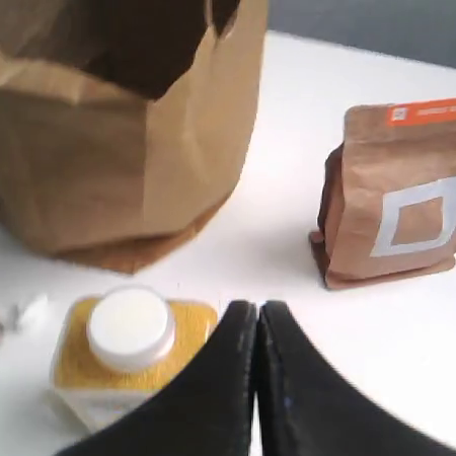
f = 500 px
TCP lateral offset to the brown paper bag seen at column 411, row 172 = Right 11.8 cm.
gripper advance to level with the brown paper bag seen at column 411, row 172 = 24.8 cm.
